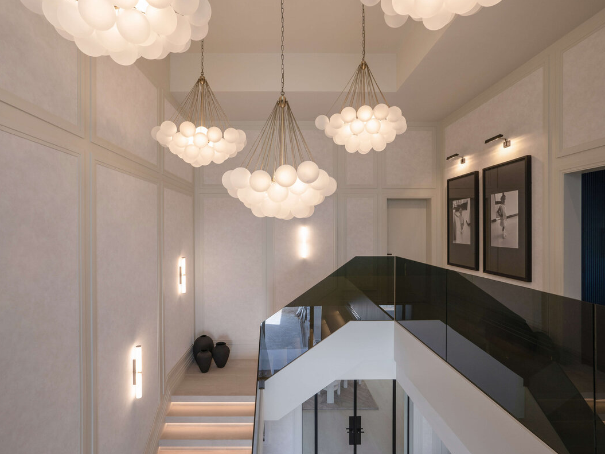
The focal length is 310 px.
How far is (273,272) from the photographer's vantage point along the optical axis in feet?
17.5

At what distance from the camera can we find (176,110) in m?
4.40

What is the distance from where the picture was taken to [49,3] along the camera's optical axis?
3.26 feet

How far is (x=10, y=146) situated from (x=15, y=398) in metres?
1.35

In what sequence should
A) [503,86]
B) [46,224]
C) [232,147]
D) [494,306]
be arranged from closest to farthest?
1. [46,224]
2. [494,306]
3. [232,147]
4. [503,86]

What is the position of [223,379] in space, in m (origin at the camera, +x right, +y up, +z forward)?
(-1.14, -2.19, 4.40)

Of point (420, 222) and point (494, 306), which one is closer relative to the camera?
point (494, 306)

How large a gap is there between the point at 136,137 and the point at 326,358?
3337 millimetres

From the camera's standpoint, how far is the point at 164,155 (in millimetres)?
3907

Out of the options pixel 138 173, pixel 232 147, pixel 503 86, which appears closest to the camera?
pixel 232 147

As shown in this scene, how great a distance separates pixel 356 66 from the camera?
429cm

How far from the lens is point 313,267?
537cm

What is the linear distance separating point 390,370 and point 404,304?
39.1 inches

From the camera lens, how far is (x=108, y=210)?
100 inches

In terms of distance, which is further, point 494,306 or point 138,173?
point 138,173

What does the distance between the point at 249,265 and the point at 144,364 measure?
2.37 meters

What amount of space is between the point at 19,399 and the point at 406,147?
219 inches

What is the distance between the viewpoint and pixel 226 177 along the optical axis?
2107 mm

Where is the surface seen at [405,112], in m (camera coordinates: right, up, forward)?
(1.62, 1.83, 5.00)

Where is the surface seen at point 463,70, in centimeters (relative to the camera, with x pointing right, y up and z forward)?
(185, 180, 365)

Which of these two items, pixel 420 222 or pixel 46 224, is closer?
pixel 46 224

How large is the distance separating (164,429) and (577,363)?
410 cm

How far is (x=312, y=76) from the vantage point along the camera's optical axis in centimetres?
428
